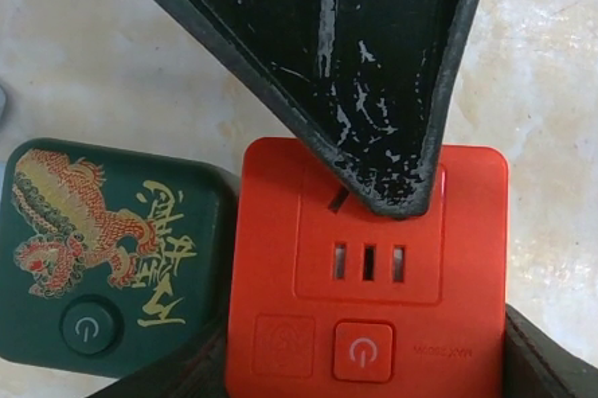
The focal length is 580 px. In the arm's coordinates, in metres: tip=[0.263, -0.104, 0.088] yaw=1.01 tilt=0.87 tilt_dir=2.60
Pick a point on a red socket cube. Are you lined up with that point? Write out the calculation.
Red socket cube: at (368, 277)
Where the gripper would land if lowered vertically: (369, 320)
Error right in the image ≈ 0.001 m
Error up in the image ≈ 0.012 m
Image right, in the arm's axes = (cos(yaw), sin(yaw)) = (cos(1.01), sin(1.01)) = (0.532, 0.847)
Image up, in the arm's axes = (-sin(yaw), cos(yaw)) = (-0.847, 0.532)
Move = error right * image right + error up * image up = 0.001 * (0.532, 0.847) + 0.012 * (-0.847, 0.532) = (-0.010, 0.007) m
Target = tip + move = (0.263, -0.104) + (-0.010, 0.007) = (0.253, -0.097) m
Length of the move = sqrt((-0.010)^2 + 0.007^2) = 0.012 m
Lined up (within 0.02 m)? 0.012 < 0.02, so yes
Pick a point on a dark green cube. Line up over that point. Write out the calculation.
Dark green cube: at (100, 260)
Where the gripper would land if lowered vertically: (369, 320)
Error right in the image ≈ -0.067 m
Error up in the image ≈ 0.016 m
Image right, in the arm's axes = (cos(yaw), sin(yaw)) = (cos(1.01), sin(1.01)) = (0.532, 0.847)
Image up, in the arm's axes = (-sin(yaw), cos(yaw)) = (-0.847, 0.532)
Move = error right * image right + error up * image up = -0.067 * (0.532, 0.847) + 0.016 * (-0.847, 0.532) = (-0.049, -0.048) m
Target = tip + move = (0.263, -0.104) + (-0.049, -0.048) = (0.214, -0.152) m
Length of the move = sqrt((-0.049)^2 + (-0.048)^2) = 0.069 m
Already lined up (within 0.02 m)? 0.069 >= 0.02, so no
